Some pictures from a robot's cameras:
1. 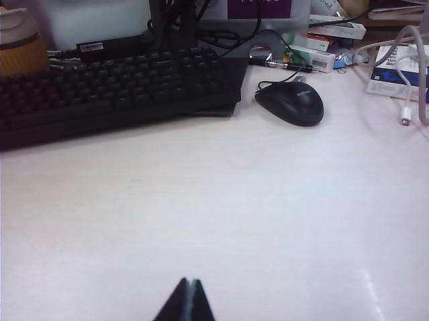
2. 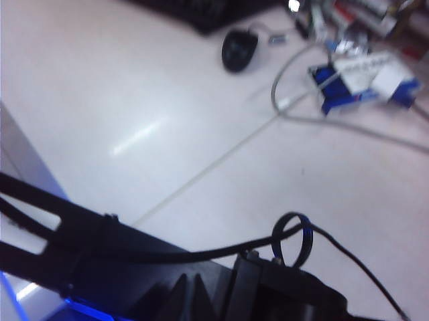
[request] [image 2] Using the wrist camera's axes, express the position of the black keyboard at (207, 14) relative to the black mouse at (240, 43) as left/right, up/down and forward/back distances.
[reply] Left 2.4 inches; up 2.6 inches; forward 1.2 inches.
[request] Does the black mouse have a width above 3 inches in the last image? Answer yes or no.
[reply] No.
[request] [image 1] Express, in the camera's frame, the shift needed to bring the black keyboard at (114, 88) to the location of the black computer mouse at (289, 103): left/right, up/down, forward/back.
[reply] Right 9.0 inches; down 0.9 inches; back 0.6 inches.
